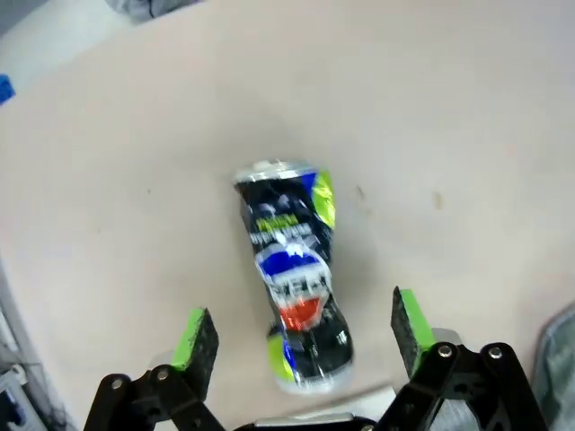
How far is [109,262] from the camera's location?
21.8 centimetres

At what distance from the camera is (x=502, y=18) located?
206 mm

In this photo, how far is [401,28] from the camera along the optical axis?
207 millimetres

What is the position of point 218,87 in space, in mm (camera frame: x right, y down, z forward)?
(-48, -92, 209)

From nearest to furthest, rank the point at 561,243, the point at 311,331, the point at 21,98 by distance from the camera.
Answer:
the point at 311,331 < the point at 21,98 < the point at 561,243

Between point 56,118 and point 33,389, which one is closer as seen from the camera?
point 56,118

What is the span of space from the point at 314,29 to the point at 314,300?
185 millimetres

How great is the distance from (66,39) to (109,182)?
0.14m

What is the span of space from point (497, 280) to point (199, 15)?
315 mm

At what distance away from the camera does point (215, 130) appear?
21.2 cm

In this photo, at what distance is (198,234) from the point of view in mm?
218

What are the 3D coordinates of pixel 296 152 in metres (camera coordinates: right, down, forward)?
(0.005, -0.046, 0.215)

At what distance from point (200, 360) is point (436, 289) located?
18.6cm

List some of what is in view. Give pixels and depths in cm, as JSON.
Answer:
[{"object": "can", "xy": [291, 269], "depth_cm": 17.3}]

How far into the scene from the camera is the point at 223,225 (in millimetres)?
218

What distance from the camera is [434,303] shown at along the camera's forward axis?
0.748ft

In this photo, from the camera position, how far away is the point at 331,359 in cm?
17.6

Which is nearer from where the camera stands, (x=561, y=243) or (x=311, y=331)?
(x=311, y=331)
